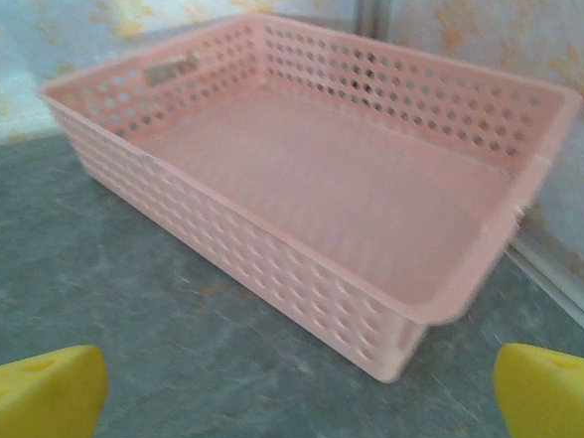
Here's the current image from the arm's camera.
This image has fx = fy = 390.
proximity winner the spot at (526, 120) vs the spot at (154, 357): The spot at (154, 357).
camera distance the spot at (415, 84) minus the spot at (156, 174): 11 centimetres.
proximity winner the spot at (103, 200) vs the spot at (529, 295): The spot at (529, 295).
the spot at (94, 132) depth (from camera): 26 centimetres.
